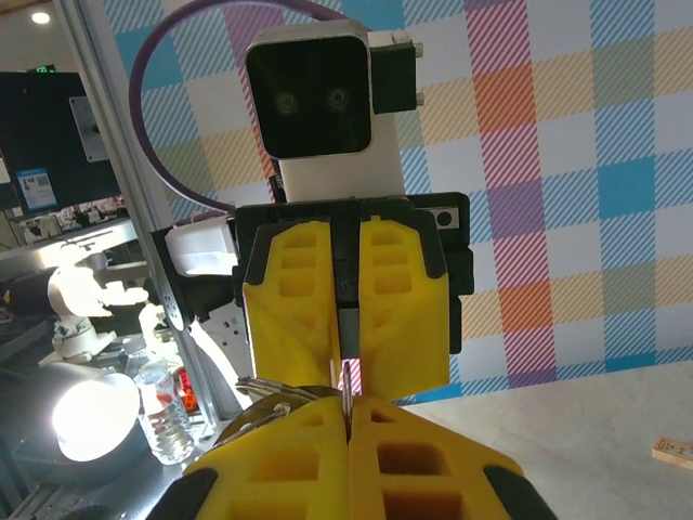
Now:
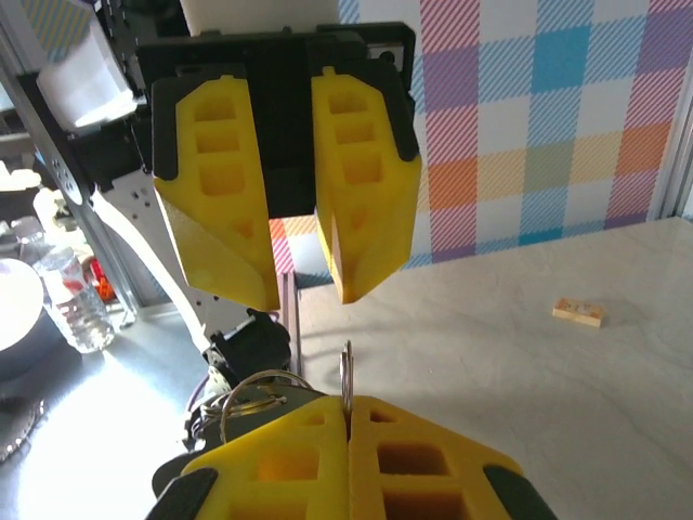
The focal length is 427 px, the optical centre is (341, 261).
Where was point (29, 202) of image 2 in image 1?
[137, 317]
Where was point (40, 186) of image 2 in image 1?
[147, 302]
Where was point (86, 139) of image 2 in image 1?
[193, 279]
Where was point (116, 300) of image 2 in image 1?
[198, 412]
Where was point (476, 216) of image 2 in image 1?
[554, 338]
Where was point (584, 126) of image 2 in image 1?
[663, 247]
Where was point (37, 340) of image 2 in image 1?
[126, 450]
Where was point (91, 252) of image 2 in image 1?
[181, 364]
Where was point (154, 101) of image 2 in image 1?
moved
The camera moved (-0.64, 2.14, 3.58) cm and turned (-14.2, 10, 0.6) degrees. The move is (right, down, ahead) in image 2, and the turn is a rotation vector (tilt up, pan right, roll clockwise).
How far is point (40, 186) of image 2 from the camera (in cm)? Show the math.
In image 1: (147, 302)
Lens distortion: small
Without the rotation = (147, 302) rotated by (14.2, -10, -0.6) degrees = (46, 197)
Shift in y = 197 − 186 = 11 px
Pixels from centre = 197 − 261 = -64 px
Depth = (focal length × move down − pixels from centre × move ahead) ÷ shift = (427 × 2.14 − (-64) × 3.58) ÷ 11 = (913.78 − (-229.12)) ÷ 11 = 1142.9 ÷ 11 = 103.9 cm
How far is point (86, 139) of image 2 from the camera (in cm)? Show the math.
In image 1: (193, 279)
Lens distortion: small
Without the rotation = (193, 279) rotated by (14.2, -10, -0.6) degrees = (98, 171)
Shift in y = 171 − 139 = 32 px
Pixels from centre = 171 − 261 = -90 px
Depth = (focal length × move down − pixels from centre × move ahead) ÷ shift = (427 × 2.14 − (-90) × 3.58) ÷ 32 = (913.78 − (-322.2)) ÷ 32 = 1235.98 ÷ 32 = 38.6 cm
